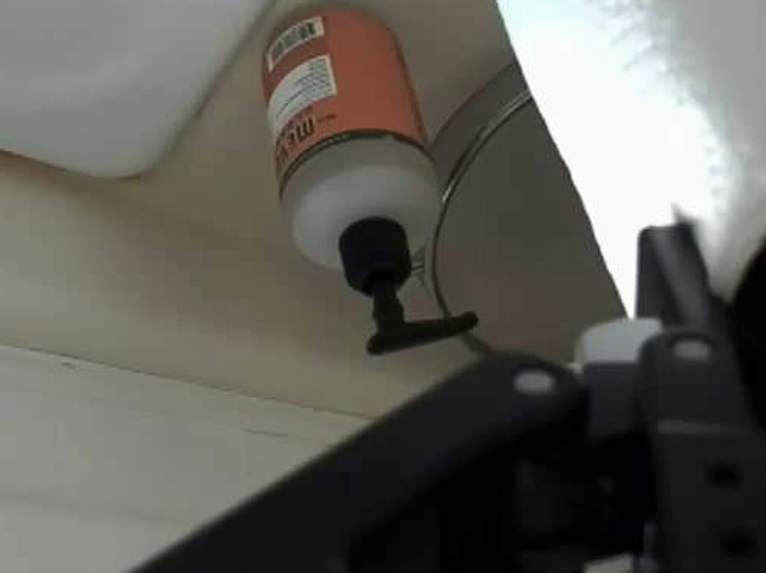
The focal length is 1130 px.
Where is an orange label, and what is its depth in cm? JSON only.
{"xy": [332, 68], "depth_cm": 47.7}
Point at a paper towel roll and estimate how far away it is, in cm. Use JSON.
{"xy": [742, 103], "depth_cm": 15.9}
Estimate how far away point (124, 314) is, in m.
0.527
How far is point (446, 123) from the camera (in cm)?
54.8
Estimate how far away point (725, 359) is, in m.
0.125
